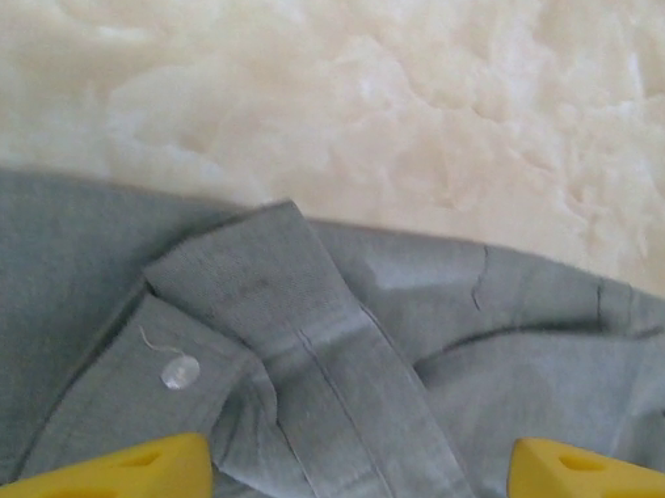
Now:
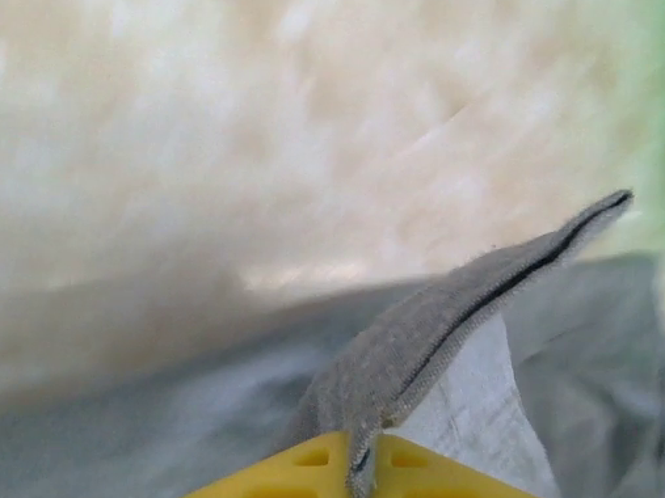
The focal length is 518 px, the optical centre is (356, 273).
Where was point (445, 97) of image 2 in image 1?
[651, 74]
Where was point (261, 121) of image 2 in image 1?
[492, 17]
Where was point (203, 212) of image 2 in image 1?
[415, 83]
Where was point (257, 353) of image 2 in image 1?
[415, 250]
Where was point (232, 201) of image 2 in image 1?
[443, 84]
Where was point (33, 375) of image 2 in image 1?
[212, 173]
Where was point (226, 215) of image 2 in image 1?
[432, 95]
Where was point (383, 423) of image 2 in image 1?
moved
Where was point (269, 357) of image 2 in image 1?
[424, 260]
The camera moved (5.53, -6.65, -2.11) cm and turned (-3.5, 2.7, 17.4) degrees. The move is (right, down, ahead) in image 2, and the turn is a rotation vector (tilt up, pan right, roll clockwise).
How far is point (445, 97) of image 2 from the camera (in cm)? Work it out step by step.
In image 1: (651, 74)
Lens distortion: small
Without the rotation = (651, 74) rotated by (3.5, -2.7, -17.4) degrees = (551, -35)
Disparity in y = -35 − 97 = -132 px
Pixels from centre = -35 − 273 = -308 px
Depth = (focal length × move down − pixels from centre × move ahead) / disparity = (518 × (-6.65) − (-308) × (-2.11)) / (-132) = (-3444.7 − 649.88) / (-132) = -4094.58 / (-132) = 31.0 cm
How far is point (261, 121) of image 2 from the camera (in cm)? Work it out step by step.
In image 1: (492, 17)
Lens distortion: small
Without the rotation = (492, 17) rotated by (3.5, -2.7, -17.4) degrees = (381, -48)
Disparity in y = -48 − 121 = -169 px
Pixels from centre = -48 − 273 = -321 px
Depth = (focal length × move down − pixels from centre × move ahead) / disparity = (518 × (-6.65) − (-321) × (-2.11)) / (-169) = (-3444.7 − 677.31) / (-169) = -4122.01 / (-169) = 24.4 cm
